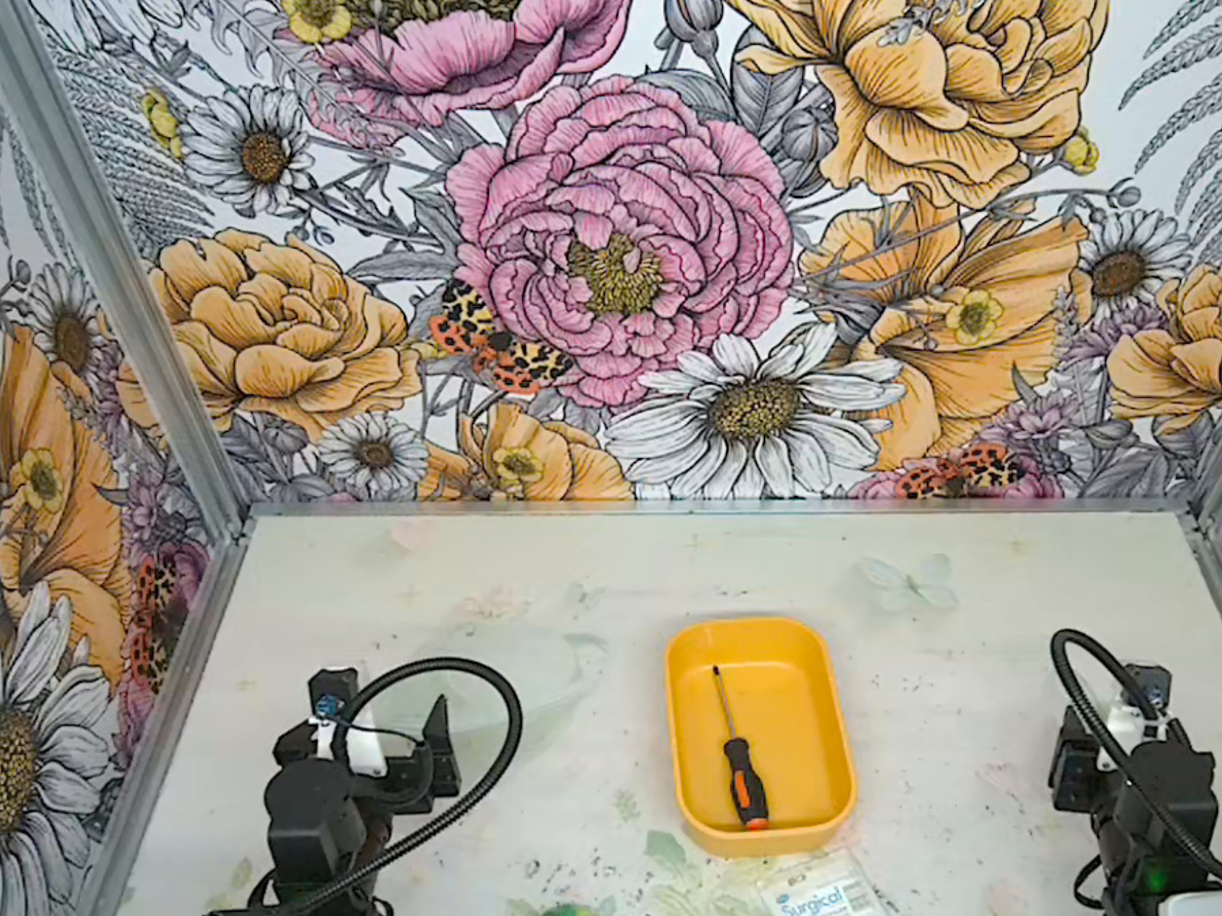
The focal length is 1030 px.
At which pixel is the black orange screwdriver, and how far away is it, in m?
(748, 793), 0.959 m
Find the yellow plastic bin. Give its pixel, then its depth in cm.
(783, 685), 107.6 cm
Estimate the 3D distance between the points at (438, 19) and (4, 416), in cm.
49.2
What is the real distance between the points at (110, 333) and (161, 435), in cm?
13.4
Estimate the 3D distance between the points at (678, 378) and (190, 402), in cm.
53.4
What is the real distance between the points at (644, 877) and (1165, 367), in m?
0.787
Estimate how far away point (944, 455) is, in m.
1.236
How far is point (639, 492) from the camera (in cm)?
127.0
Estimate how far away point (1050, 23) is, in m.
0.869
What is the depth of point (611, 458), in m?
1.225
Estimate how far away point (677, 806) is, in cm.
91.6
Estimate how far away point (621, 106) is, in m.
0.920
